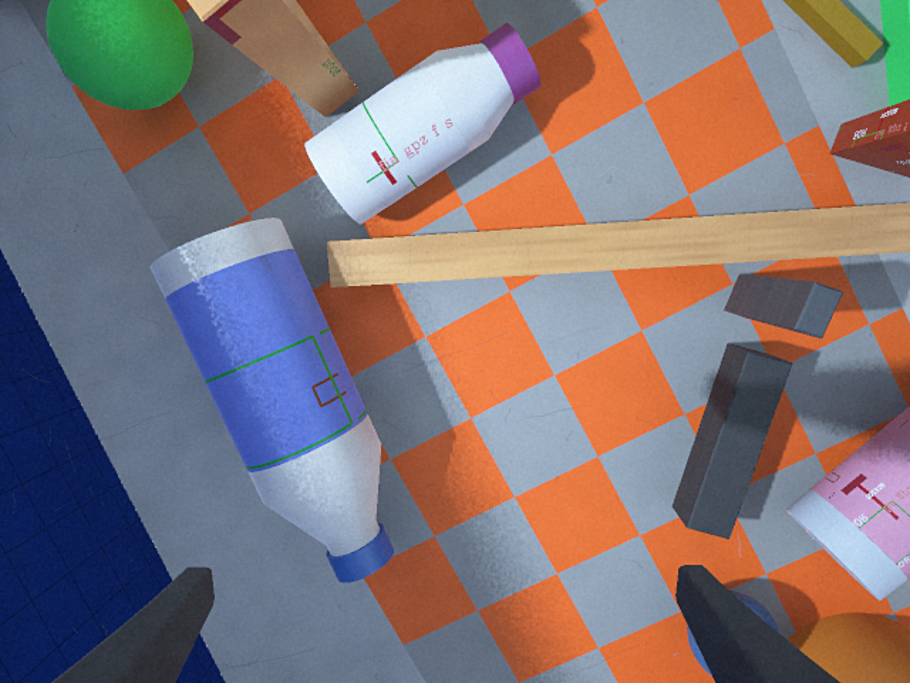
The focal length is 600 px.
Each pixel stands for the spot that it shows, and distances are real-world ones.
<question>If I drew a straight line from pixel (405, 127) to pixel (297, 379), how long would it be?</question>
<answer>11.5 cm</answer>
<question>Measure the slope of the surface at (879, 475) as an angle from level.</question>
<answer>63 degrees</answer>
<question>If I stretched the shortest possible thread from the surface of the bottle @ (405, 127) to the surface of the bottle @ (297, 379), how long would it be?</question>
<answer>2.9 cm</answer>
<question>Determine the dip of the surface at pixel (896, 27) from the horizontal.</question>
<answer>90 degrees</answer>
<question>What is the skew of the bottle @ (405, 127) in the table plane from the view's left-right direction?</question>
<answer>32 degrees</answer>
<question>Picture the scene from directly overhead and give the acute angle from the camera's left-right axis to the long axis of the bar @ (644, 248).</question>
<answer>4 degrees</answer>
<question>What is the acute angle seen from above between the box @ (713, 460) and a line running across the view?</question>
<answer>75 degrees</answer>
